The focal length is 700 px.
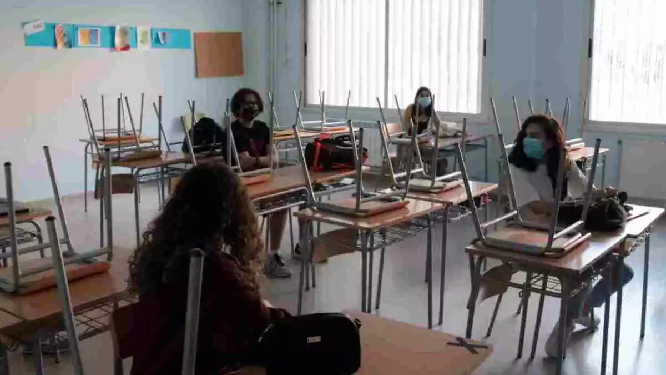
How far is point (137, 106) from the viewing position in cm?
701

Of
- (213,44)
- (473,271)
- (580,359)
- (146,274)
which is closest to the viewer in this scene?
(146,274)

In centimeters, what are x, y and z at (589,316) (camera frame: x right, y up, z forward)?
(119, -60, 322)

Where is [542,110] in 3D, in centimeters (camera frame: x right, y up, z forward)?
(189, 69, 627)

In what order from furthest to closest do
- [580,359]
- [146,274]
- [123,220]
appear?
[123,220]
[580,359]
[146,274]

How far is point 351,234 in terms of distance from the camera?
3084 mm

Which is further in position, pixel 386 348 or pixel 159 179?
pixel 159 179

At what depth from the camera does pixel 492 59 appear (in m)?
6.41

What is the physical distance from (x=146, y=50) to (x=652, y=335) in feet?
17.8

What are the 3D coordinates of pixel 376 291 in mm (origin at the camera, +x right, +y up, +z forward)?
(239, -579, 3859)

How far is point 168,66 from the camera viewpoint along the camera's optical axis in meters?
7.23

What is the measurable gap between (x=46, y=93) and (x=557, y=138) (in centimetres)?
468

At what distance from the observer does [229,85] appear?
7980mm

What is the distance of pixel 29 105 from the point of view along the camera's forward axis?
6.08 meters

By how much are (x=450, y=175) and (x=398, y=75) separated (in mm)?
3752

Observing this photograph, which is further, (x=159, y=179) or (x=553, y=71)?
(x=553, y=71)

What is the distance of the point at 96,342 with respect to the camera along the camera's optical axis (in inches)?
125

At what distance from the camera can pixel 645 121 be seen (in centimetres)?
585

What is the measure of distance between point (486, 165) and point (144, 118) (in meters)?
3.45

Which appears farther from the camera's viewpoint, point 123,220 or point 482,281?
point 123,220

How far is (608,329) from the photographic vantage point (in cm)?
266

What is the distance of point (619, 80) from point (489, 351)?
5.01 metres

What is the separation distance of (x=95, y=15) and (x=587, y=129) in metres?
4.59
